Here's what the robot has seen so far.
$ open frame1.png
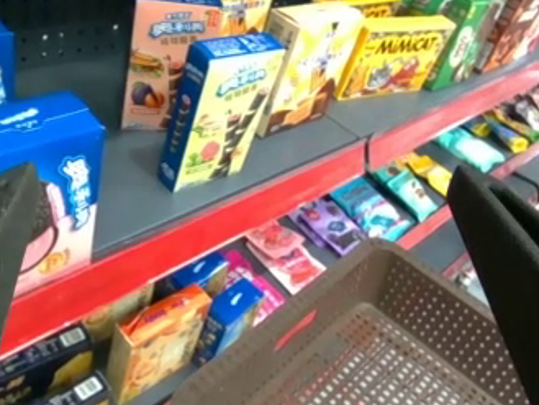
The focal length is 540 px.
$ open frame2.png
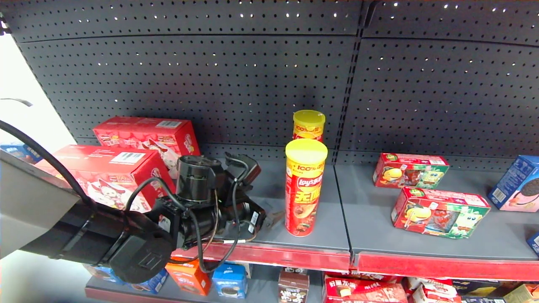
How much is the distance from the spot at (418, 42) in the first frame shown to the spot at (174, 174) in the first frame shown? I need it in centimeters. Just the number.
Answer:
45.6
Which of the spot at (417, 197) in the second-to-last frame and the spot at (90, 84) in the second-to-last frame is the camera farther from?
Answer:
spot at (417, 197) in the second-to-last frame
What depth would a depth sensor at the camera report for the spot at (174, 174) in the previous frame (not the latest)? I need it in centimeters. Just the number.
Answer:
52.0
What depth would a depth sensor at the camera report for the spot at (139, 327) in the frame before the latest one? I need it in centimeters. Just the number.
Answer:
73.1
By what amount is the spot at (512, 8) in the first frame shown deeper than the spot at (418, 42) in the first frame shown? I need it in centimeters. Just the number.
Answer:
15.6
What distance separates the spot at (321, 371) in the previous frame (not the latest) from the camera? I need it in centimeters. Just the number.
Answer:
61.0
